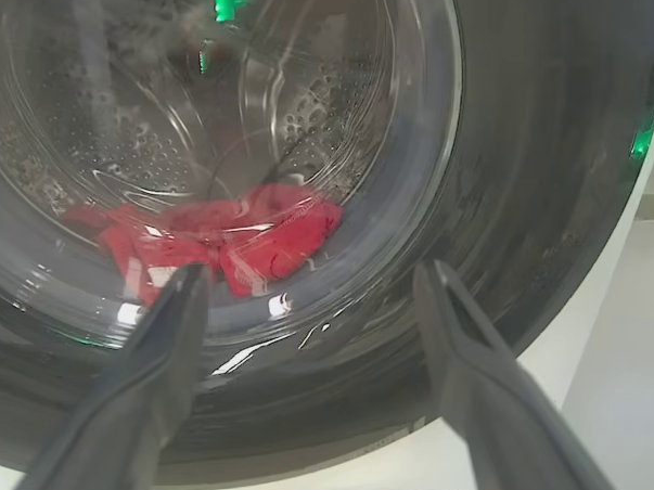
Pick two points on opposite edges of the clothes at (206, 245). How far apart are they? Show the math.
Actual size ≈ 16.2 cm
Opposite edges: (113, 257), (333, 231)
Size in pixels = √((333 - 113)² + (257 - 231)²) = 222 px
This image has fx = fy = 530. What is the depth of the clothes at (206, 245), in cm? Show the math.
Depth = focal length × actual size / size in pixels = 530 × 16.2 / 222 = 38.7 cm
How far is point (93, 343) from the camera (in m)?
0.339
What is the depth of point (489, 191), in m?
0.306
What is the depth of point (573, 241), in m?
0.300
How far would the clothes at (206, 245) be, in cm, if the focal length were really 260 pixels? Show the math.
Depth = focal length × actual size / size in pixels = 260 × 16.2 / 222 = 19.0 cm
